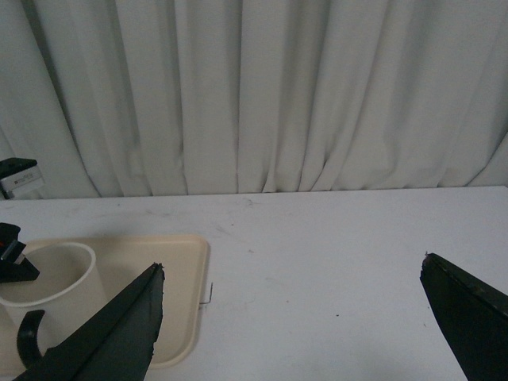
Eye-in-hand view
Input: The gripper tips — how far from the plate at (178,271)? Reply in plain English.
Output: The distance from the fingertips to the plate at (178,271) is 0.391 m.
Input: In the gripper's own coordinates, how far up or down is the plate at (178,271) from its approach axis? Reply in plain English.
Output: The up/down offset of the plate at (178,271) from the tool axis, in the end effector's frame, is 0.259 m down.
